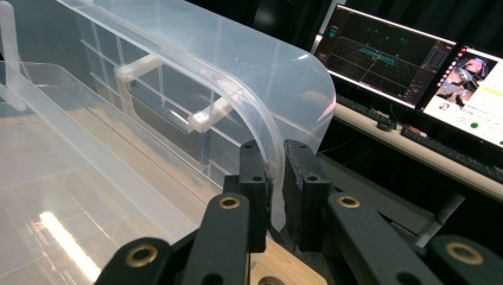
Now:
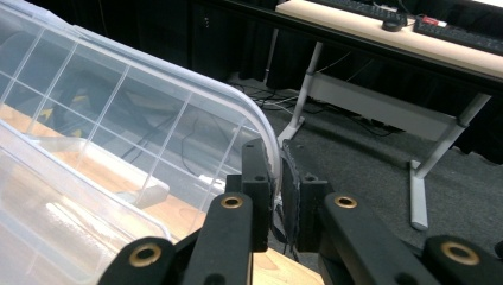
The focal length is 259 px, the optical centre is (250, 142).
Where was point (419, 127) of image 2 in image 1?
[403, 218]
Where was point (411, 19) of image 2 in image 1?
[399, 125]
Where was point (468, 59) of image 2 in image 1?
[440, 163]
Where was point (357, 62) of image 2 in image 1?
[354, 151]
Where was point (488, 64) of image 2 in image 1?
[455, 170]
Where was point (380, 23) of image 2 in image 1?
[375, 123]
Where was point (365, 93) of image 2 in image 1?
[359, 178]
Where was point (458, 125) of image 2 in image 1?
[436, 221]
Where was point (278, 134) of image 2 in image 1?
hidden
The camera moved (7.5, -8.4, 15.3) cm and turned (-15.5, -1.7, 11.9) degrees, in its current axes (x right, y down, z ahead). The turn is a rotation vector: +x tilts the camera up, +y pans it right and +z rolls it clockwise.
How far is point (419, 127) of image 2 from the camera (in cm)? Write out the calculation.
Same point in image 1: (403, 218)
Lens distortion: small
Corrected for the turn = (403, 218) rotated by (15.5, 1.7, -11.9) degrees = (415, 114)
Shift in y = 114 − 127 = -13 px
Pixels from centre = 114 − 142 = -28 px
Depth = (focal length × move down − pixels from centre × move ahead) / shift = (259 × (-8.4) − (-28) × 15.3) / (-13) = (-2175.6 − (-428.4)) / (-13) = -1747.2 / (-13) = 134.4 cm
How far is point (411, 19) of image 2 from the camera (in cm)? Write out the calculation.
Same point in image 1: (399, 125)
Lens distortion: small
Corrected for the turn = (399, 125) rotated by (15.5, 1.7, -11.9) degrees = (406, 16)
Shift in x = 406 − 411 = -5 px, too small to triangulate
Estimated depth ≈ 111.3 cm
